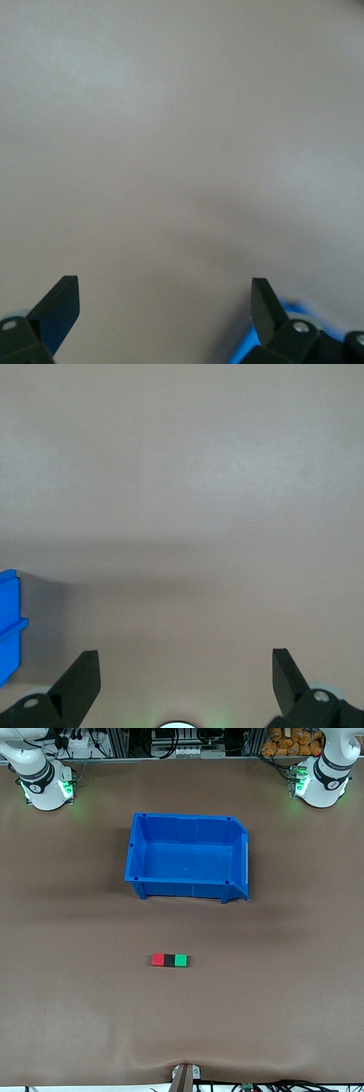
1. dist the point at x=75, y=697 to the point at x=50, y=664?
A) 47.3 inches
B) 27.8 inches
B) 27.8 inches
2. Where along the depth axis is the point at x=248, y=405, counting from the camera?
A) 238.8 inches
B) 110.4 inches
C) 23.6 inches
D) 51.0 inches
C) 23.6 inches
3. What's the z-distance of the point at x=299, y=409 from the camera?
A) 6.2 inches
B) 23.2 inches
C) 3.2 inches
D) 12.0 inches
B) 23.2 inches
